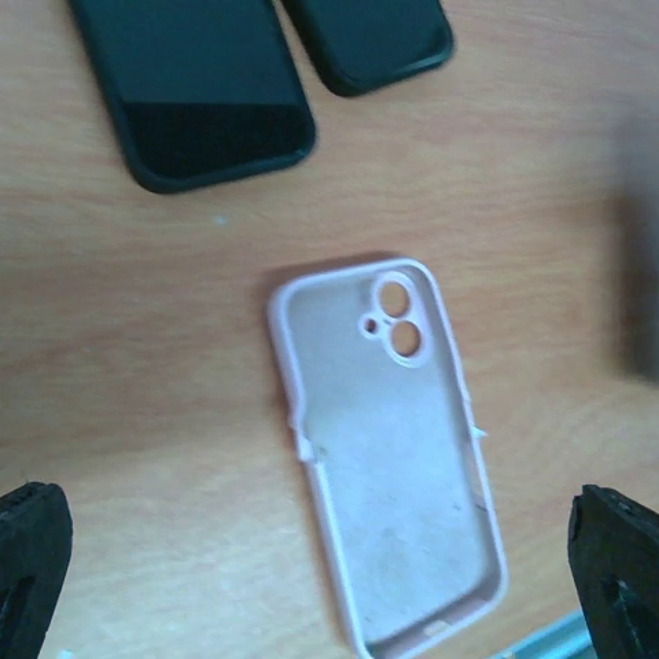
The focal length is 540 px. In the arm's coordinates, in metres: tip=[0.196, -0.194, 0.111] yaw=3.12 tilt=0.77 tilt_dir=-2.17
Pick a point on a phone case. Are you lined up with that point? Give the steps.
Phone case: pixel (389, 446)
Going straight down, the gripper lands at: (180, 465)
Gap right in the image ≈ 0.084 m
Gap up in the image ≈ 0.006 m
Image right, in the arm's axes = (cos(yaw), sin(yaw)) = (cos(3.12), sin(3.12)) = (-1.000, 0.022)
Image up, in the arm's axes = (-sin(yaw), cos(yaw)) = (-0.022, -1.000)
Move = gap right × image right + gap up × image up = 0.084 × (-1.000, 0.022) + 0.006 × (-0.022, -1.000) = (-0.084, -0.004) m
Goal = tip + move = (0.196, -0.194) + (-0.084, -0.004) = (0.112, -0.198) m
Distance to move = √((-0.084)² + (-0.004)²) = 0.084 m
Lined up (within 0.02 m)? 0.084 ≥ 0.02, so no
